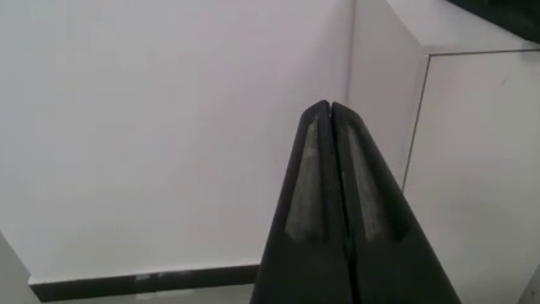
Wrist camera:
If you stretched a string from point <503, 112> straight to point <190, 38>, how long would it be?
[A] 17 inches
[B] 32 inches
A
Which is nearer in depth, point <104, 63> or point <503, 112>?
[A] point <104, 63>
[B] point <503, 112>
B
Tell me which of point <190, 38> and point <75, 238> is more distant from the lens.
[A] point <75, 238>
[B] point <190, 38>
A
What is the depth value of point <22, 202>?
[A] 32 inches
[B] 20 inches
A
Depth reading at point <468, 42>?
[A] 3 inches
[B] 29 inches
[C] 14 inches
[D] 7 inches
C
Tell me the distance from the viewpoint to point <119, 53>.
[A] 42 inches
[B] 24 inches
B
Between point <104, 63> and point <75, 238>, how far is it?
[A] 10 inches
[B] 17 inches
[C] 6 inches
B
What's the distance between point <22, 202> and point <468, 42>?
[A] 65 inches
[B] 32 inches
B
